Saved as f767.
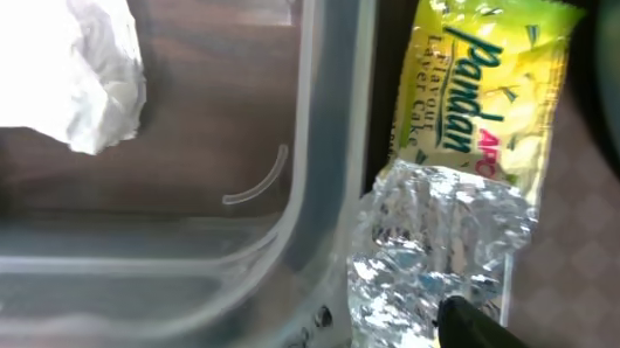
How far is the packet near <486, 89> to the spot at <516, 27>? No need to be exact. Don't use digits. Two centimetres.
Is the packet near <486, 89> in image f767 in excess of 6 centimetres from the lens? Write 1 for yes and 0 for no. 1
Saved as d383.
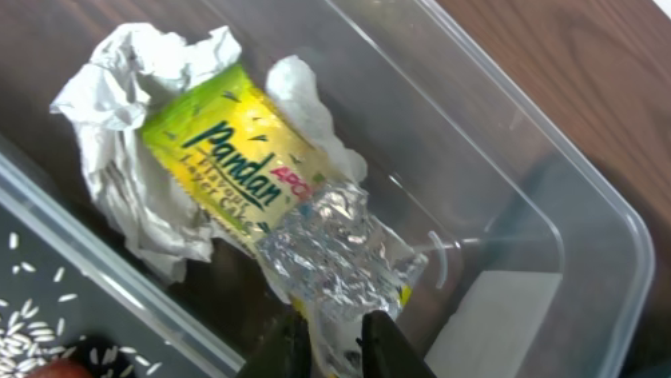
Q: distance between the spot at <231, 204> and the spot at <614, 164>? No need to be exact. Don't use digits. Twenty-eight centimetres.
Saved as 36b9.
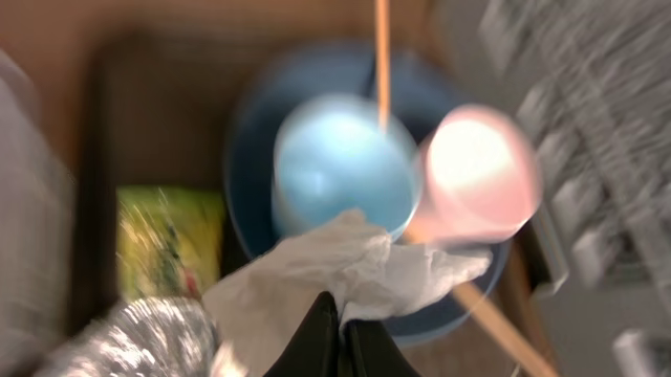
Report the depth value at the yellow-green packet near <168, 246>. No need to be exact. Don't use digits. Twenty centimetres.
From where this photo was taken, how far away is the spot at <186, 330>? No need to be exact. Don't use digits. Nineteen centimetres.
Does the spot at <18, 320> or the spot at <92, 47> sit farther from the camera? The spot at <92, 47>.
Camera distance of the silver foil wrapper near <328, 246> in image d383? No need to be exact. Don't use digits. Seventeen centimetres.
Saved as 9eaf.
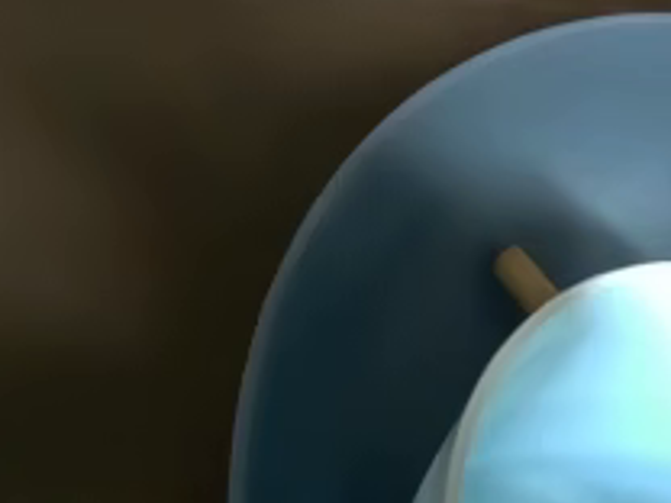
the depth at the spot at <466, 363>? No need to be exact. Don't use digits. Twenty-two centimetres.
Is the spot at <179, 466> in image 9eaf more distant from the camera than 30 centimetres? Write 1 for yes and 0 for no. 0
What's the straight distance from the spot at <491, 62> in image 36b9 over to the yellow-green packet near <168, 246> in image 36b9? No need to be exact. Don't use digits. Thirty centimetres.
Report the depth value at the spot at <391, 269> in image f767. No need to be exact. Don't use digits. Thirteen centimetres.
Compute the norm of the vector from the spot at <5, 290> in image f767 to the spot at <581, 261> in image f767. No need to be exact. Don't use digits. Twenty-one centimetres.
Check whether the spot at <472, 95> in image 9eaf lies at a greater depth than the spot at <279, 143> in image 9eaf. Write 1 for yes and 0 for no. 0
